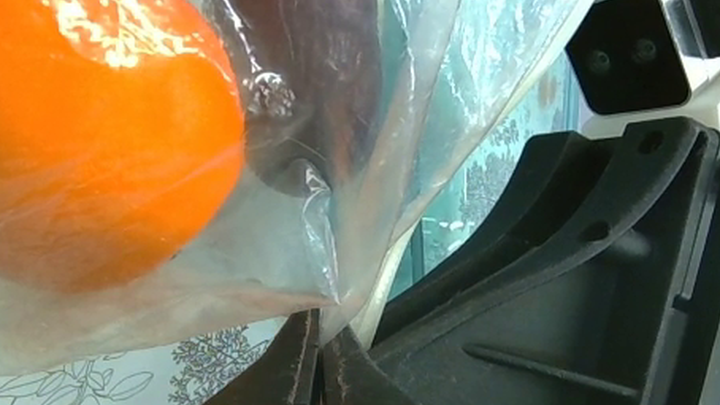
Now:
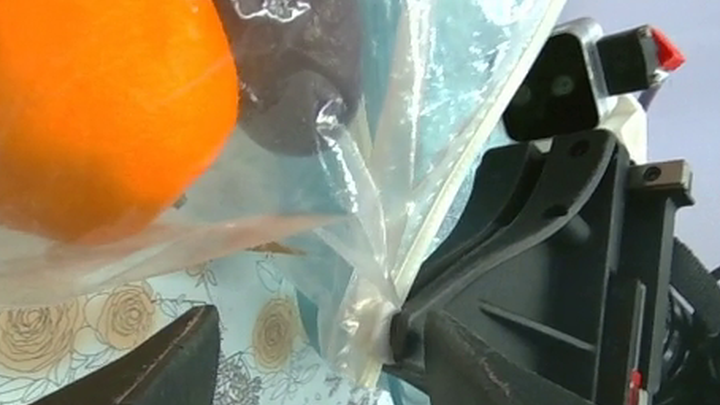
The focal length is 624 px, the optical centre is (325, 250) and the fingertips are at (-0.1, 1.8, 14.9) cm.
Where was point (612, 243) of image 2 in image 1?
[684, 259]
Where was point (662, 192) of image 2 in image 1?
out of view
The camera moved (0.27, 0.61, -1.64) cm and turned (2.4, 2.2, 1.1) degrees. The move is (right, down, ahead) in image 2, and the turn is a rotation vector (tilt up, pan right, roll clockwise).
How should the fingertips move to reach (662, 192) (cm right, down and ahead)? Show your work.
Match in image 1: out of view, so can't triangulate
Depth ≈ 21.0 cm
Right of the camera ≈ 11.5 cm
Down from the camera ≈ -1.9 cm
Offset = (right, down, depth) - fingertips = (11.5, -1.9, 21.0) - (-0.1, 1.8, 14.9) = (11.6, -3.7, 6.1) cm
Would closing now pinch that exact spot? no
